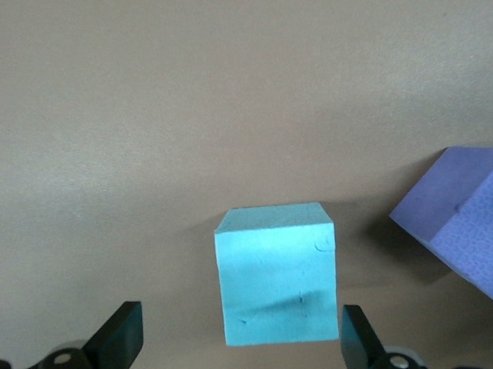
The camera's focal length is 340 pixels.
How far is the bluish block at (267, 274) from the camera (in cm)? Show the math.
Physical size ~ 5.6 cm
Opposite edges: (219, 277), (335, 270)
Size in the image = sqrt((335 - 219)**2 + (277 - 270)**2) = 116 px
Depth = focal length * physical size / size in the image = 340 * 5.6 / 116 = 16.4 cm
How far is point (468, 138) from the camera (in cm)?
20.9
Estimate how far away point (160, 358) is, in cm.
24.1
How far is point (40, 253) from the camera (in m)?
0.232
